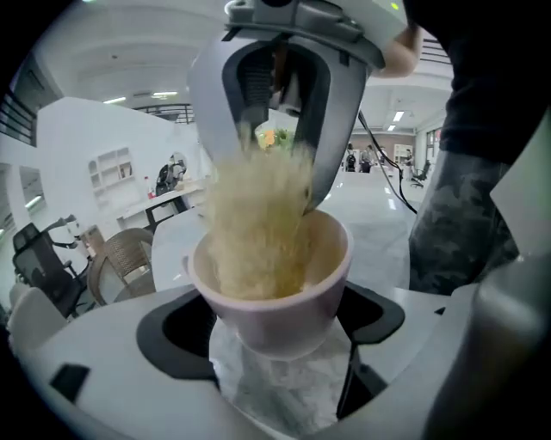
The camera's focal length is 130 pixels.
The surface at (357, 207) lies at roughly 29 centimeters from the camera.
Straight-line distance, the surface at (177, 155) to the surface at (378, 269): 365 centimeters.
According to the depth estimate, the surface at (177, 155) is 240 centimeters from the camera.
